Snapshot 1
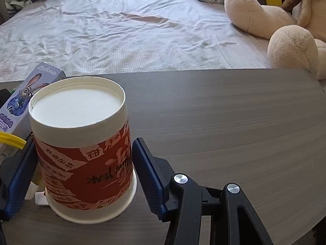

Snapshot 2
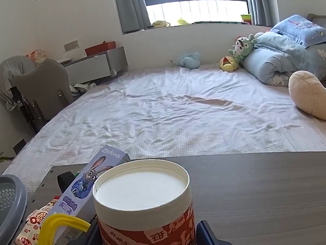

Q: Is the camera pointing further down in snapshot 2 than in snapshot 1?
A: no
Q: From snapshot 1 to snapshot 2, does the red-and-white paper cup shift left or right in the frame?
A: right
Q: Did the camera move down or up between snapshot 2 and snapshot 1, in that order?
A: down
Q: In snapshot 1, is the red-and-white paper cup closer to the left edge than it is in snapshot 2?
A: yes
